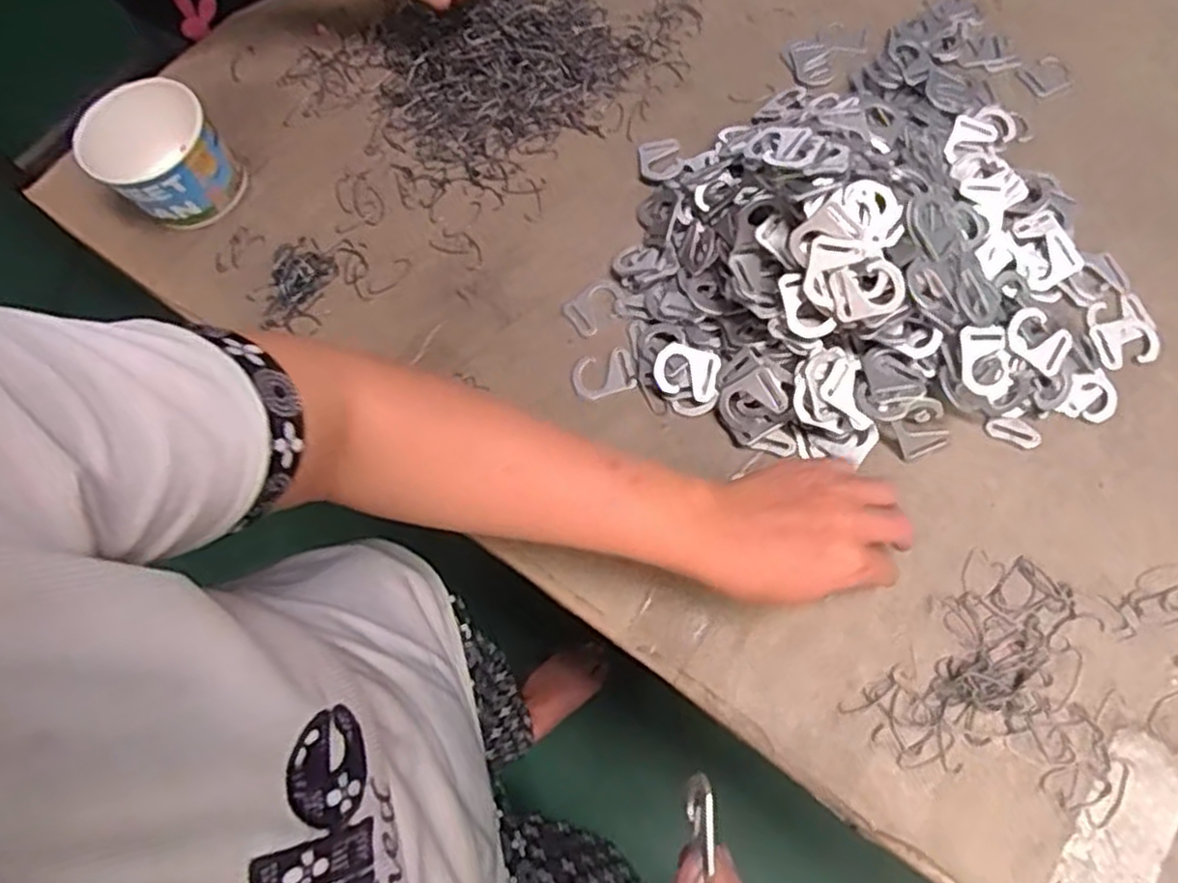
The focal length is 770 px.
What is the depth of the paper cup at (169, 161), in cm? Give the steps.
Edges: (112, 90), (200, 227)
Physical size ≈ 12.7 cm
Size in the image = √((200 - 112)² + (227 - 90)²) = 163 px
Distance from the camera = focal length × physical size / size in the image = 770 × 12.7 / 163 = 60.0 cm
